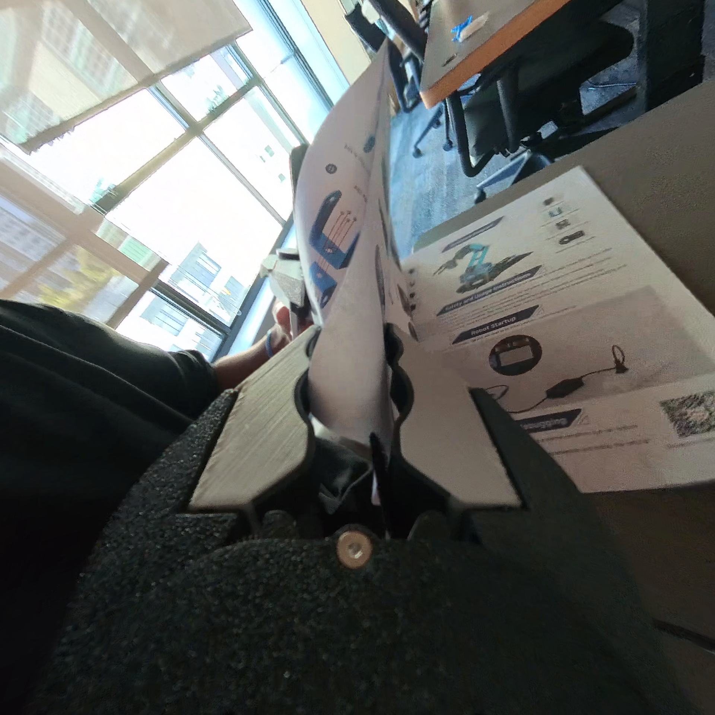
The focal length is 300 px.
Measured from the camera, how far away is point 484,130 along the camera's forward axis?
3.396 feet

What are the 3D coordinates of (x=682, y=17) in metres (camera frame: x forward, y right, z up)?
(0.498, 0.539, 0.565)

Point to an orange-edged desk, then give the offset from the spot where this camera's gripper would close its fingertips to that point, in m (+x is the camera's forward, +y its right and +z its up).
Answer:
(483, 66), offset (0.387, 0.227, 0.508)

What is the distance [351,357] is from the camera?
0.346ft

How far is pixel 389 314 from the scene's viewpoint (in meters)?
0.137

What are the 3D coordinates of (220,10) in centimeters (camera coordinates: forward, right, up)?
(220.8, -101.0, 255.6)

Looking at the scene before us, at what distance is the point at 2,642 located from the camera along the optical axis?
16.0 centimetres

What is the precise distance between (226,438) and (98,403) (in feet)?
0.895

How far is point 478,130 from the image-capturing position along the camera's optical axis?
3.508 feet

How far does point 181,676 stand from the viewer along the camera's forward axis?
1.53 inches

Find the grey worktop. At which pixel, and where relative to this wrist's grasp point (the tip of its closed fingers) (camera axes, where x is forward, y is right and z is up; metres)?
(657, 147), offset (0.087, 0.240, 0.152)

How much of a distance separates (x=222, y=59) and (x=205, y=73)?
1.088ft

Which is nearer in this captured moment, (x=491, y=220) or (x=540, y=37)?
(x=491, y=220)

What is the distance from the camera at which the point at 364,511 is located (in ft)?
1.101

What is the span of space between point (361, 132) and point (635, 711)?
0.525 feet

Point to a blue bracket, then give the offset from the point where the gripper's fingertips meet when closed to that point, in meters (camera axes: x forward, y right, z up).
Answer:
(328, 244), offset (-0.031, -0.011, 0.030)

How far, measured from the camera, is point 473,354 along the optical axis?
24.1cm

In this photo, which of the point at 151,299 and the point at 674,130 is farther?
the point at 151,299

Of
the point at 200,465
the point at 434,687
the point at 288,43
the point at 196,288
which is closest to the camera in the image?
the point at 434,687

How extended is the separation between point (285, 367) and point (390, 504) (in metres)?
0.078

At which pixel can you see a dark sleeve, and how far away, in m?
[96, 367], 0.284 m
